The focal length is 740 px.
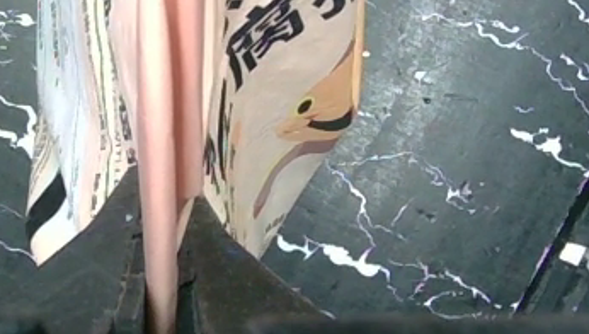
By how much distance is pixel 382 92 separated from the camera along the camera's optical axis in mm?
374

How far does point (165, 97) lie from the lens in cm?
9.5

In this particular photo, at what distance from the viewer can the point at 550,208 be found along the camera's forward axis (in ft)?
1.28

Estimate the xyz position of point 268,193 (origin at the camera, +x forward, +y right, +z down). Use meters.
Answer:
(0.260, -0.010, 0.009)

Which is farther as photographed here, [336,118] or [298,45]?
[336,118]

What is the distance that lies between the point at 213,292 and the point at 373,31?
0.983ft

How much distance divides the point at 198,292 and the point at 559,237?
342mm

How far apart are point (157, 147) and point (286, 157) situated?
0.484 ft

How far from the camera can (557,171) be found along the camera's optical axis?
389 mm

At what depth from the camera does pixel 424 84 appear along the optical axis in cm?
37.6

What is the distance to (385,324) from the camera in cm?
3.5

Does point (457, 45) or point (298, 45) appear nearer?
point (298, 45)

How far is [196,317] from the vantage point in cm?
7.8

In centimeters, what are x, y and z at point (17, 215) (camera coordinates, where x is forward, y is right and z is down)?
(35.5, -13.8, 2.5)

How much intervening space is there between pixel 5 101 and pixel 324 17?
0.727 feet

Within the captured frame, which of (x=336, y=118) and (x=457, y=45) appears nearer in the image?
(x=336, y=118)

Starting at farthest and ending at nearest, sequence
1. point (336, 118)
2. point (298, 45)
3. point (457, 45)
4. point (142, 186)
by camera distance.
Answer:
point (457, 45), point (336, 118), point (298, 45), point (142, 186)

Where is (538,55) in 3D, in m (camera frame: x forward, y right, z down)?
(0.383, 0.119, -0.056)

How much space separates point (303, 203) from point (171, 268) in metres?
0.28

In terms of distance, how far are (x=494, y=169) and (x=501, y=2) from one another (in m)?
0.08

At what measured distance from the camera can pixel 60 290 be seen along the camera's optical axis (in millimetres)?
84

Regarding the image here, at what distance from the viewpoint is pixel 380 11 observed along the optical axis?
0.37 meters

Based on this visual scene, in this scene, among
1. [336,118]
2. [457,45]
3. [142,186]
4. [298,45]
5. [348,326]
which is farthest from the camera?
[457,45]
